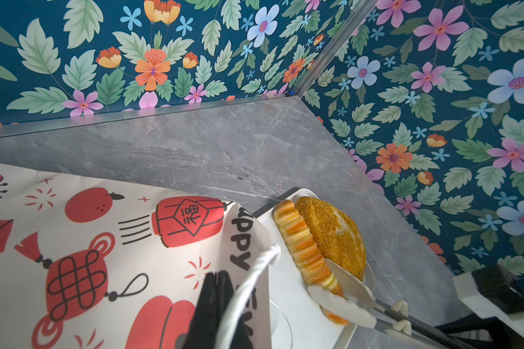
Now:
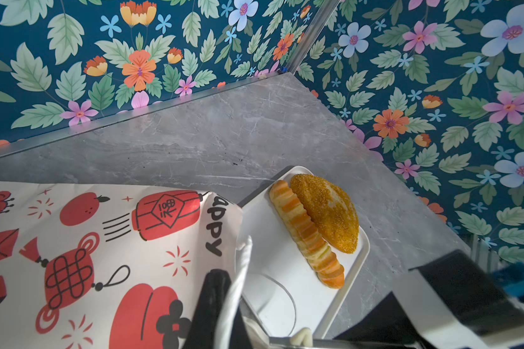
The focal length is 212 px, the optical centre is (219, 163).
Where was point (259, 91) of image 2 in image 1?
[267, 109]
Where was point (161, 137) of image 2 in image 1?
[167, 141]
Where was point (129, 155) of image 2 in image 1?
[131, 155]
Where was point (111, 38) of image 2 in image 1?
[129, 31]
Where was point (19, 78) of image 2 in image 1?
[25, 56]
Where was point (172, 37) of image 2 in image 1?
[191, 41]
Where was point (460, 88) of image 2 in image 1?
[465, 130]
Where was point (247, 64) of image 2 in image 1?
[258, 81]
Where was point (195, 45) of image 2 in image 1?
[212, 53]
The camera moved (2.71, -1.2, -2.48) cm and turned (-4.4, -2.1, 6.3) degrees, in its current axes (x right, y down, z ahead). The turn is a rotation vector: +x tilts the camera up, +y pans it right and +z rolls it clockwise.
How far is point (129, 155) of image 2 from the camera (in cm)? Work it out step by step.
Same point in image 1: (131, 155)
Lens distortion: small
With the camera's turn undone = (131, 155) rotated by (4.4, 2.1, -6.3) degrees = (138, 148)
Shift in x = 138 − 129 = 9 px, too small to triangulate
Depth by eye ≈ 40.1 cm
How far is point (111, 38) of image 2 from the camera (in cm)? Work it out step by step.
Same point in image 1: (129, 31)
Lens distortion: small, but non-square pixels can throw off triangulation
Depth by eye ≈ 35.1 cm
